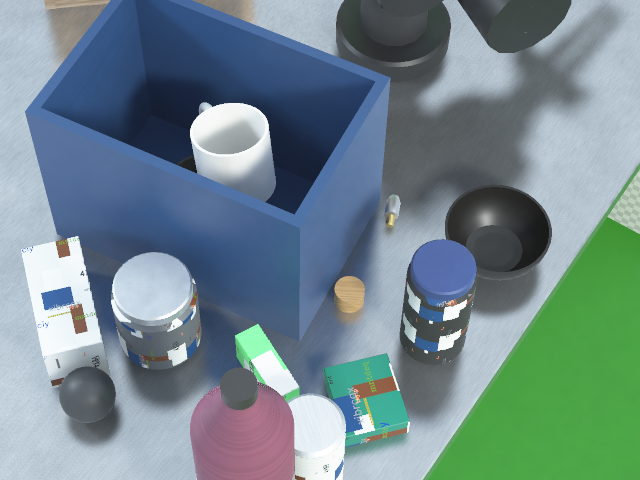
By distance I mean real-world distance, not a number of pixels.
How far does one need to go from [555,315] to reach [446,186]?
0.878 meters

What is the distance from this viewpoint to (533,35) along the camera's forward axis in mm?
1581

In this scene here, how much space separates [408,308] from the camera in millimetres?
1432

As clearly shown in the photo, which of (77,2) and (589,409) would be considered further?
(589,409)

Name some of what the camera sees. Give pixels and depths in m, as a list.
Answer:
- box (64,308): 1.448 m
- ball (87,394): 1.416 m

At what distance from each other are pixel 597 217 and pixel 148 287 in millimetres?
518

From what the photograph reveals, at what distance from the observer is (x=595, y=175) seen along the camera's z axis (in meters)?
1.632

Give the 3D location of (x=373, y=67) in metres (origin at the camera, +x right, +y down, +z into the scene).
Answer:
(0.063, -0.203, 1.682)

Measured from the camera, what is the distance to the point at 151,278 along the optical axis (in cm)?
142.9

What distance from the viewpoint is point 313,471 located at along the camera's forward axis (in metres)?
1.338

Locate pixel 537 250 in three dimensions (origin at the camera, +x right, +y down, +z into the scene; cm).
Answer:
(23.6, 1.1, 155.3)

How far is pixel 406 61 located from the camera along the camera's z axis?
5.493 ft

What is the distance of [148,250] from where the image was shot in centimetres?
150.8

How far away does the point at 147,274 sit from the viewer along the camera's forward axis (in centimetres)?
143.1

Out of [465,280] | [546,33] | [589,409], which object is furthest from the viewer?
[589,409]

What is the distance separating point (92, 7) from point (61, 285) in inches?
17.56

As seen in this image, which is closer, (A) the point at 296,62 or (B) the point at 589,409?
(A) the point at 296,62

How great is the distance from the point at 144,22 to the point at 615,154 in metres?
0.557
